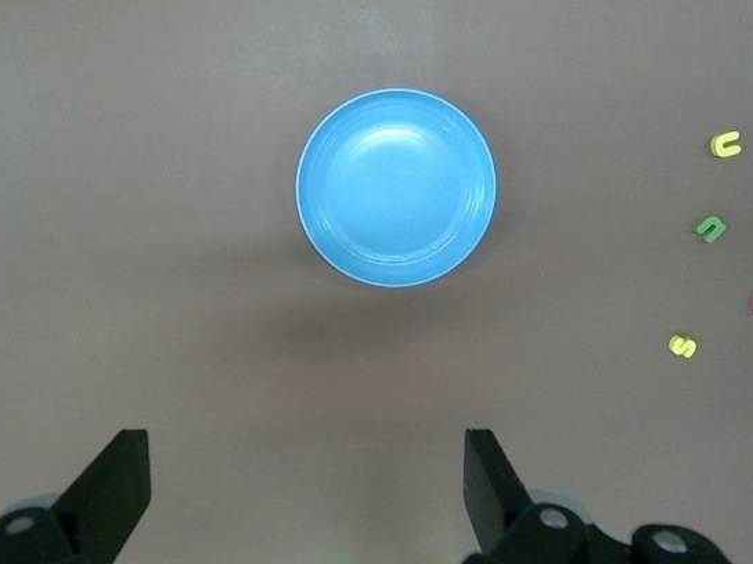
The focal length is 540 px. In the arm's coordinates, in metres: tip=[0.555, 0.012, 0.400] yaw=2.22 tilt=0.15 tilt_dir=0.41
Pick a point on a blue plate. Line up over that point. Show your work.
Blue plate: at (395, 191)
Spot straight below the gripper: (345, 209)
Error right in the picture: about 0.052 m
Error up in the picture: about 0.019 m
Picture right, in the arm's axes = (cos(yaw), sin(yaw)) = (cos(2.22), sin(2.22)) = (-0.605, 0.797)
Picture up, in the arm's axes = (-sin(yaw), cos(yaw)) = (-0.797, -0.605)
Move = error right * picture right + error up * picture up = 0.052 * (-0.605, 0.797) + 0.019 * (-0.797, -0.605) = (-0.047, 0.030) m
Target = tip + move = (0.555, 0.012) + (-0.047, 0.030) = (0.508, 0.042) m
Distance to move = sqrt((-0.047)^2 + 0.030^2) = 0.056 m
Lined up to begin with (within 0.02 m)? 0.056 >= 0.02, so no
